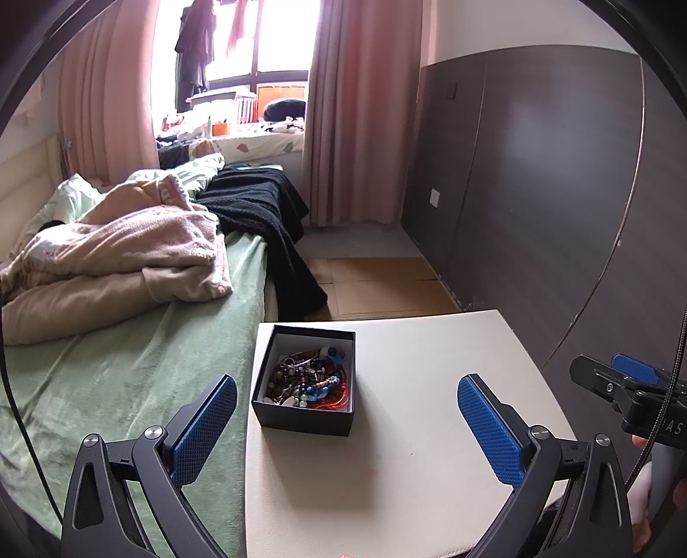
If I'm looking through this camera, how far away is the beige blanket at x=120, y=257?
Options: 3839 millimeters | 368 millimeters | 1757 millimeters | 804 millimeters

368 millimeters

What distance separates the black throw at x=266, y=214 from the camera?
Options: 713 millimeters | 2718 millimeters | 1392 millimeters | 5308 millimeters

713 millimeters

how much further is pixel x=139, y=295 than the small black box at x=305, y=414 from the cam
Options: 891 millimeters | 456 millimeters | 233 millimeters | 120 millimeters

120 millimeters

Depth reading at the green sheet at x=129, y=365?
Options: 296 millimeters | 619 millimeters | 1291 millimeters

296 millimeters

Pixel x=339, y=170 farther than pixel x=133, y=202 by?
Options: 2027 millimeters | 225 millimeters | 973 millimeters | 467 millimeters

973 millimeters

Find the depth of the white table at x=429, y=386.
Options: 3283 millimeters | 330 millimeters | 1527 millimeters | 710 millimeters

330 millimeters

Pick the farther one: pixel x=308, y=444 or pixel x=201, y=357.
Options: pixel x=308, y=444 | pixel x=201, y=357

pixel x=201, y=357

